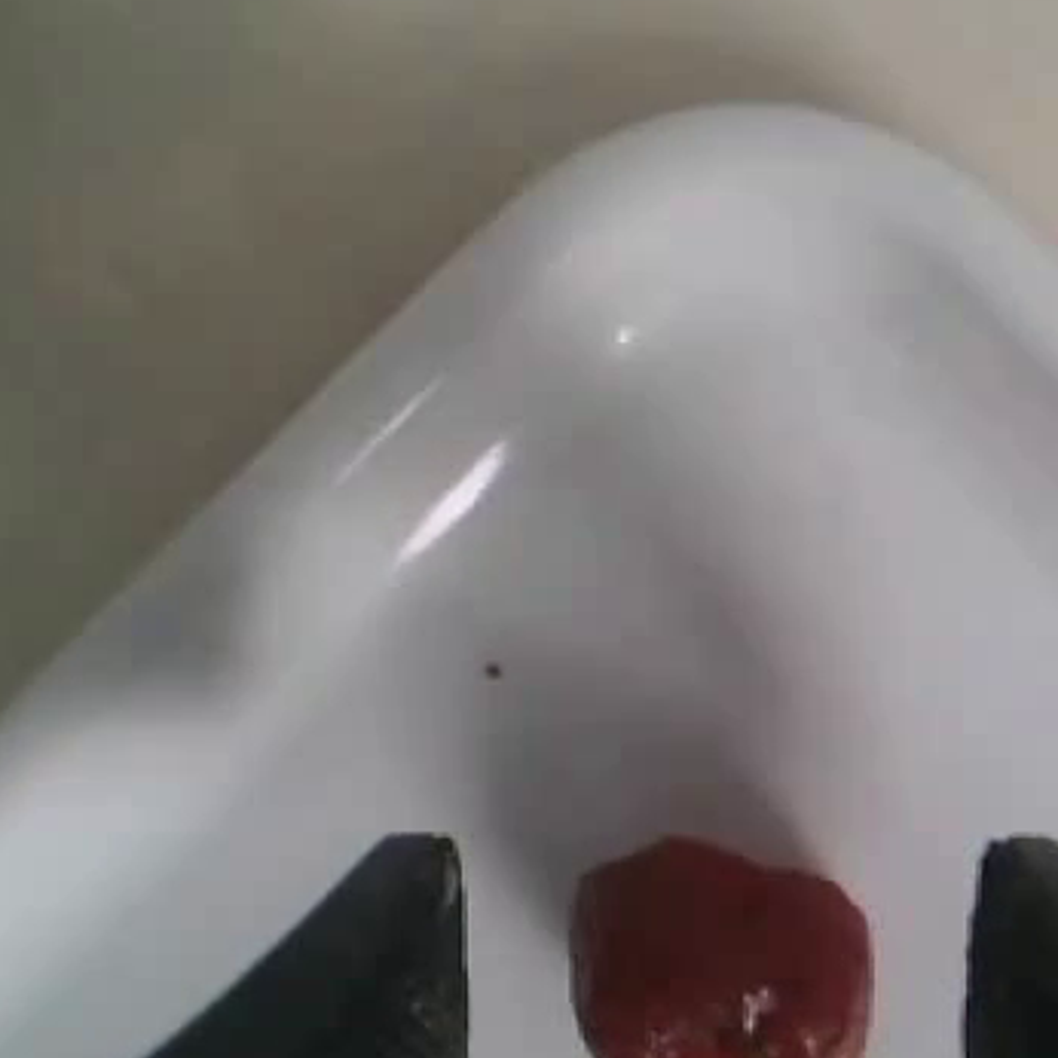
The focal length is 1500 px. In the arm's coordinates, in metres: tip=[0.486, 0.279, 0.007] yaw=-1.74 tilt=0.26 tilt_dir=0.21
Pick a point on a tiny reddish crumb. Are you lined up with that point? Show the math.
Tiny reddish crumb: at (723, 970)
Going straight down, the gripper lands at: (716, 890)
Error right in the image ≈ 0.001 m
Error up in the image ≈ -0.005 m
Image right, in the arm's axes = (cos(yaw), sin(yaw)) = (cos(-1.74), sin(-1.74)) = (-0.168, -0.986)
Image up, in the arm's axes = (-sin(yaw), cos(yaw)) = (0.986, -0.168)
Move = error right · image right + error up · image up = 0.001 · (-0.168, -0.986) + (-0.005) · (0.986, -0.168) = (-0.005, 0.000) m
Goal = tip + move = (0.486, 0.279) + (-0.005, 0.000) = (0.481, 0.279) m
Distance to move = √((-0.005)² + 0.000²) = 0.005 m
Lined up (within 0.02 m)? 0.005 < 0.02, so yes
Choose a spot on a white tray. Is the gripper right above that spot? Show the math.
White tray: at (830, 533)
Going straight down, the gripper lands at: (716, 890)
Error right in the image ≈ 0.009 m
Error up in the image ≈ 0.030 m
Image right, in the arm's axes = (cos(yaw), sin(yaw)) = (cos(-1.74), sin(-1.74)) = (-0.168, -0.986)
Image up, in the arm's axes = (-sin(yaw), cos(yaw)) = (0.986, -0.168)
Move = error right · image right + error up · image up = 0.009 · (-0.168, -0.986) + 0.030 · (0.986, -0.168) = (0.028, -0.014) m
Goal = tip + move = (0.486, 0.279) + (0.028, -0.014) = (0.514, 0.265) m
Distance to move = √(0.028² + (-0.014)²) = 0.031 m
Lined up (within 0.02 m)? 0.031 ≥ 0.02, so no
